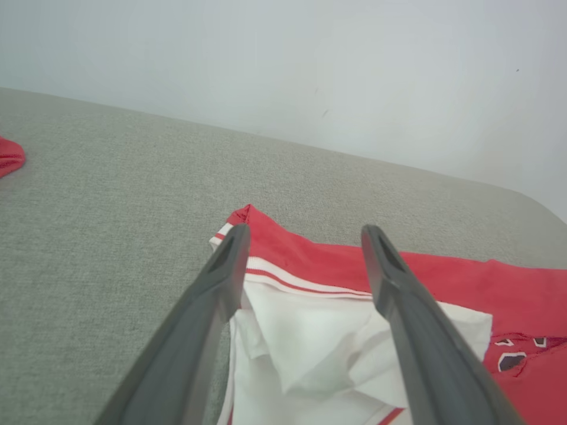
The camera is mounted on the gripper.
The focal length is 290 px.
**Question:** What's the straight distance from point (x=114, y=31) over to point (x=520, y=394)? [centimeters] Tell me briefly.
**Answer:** A string stretched from point (x=114, y=31) to point (x=520, y=394) would measure 64 centimeters.

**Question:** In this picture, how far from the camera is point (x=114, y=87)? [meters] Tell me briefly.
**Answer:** Point (x=114, y=87) sits 0.48 meters from the camera.

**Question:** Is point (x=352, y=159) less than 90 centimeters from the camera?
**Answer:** yes

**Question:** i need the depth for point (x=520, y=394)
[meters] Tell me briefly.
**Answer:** The depth of point (x=520, y=394) is 0.18 meters.

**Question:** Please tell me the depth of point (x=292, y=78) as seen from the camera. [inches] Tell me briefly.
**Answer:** Point (x=292, y=78) has a depth from the camera of 21 inches.

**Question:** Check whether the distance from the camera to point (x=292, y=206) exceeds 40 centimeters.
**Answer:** no

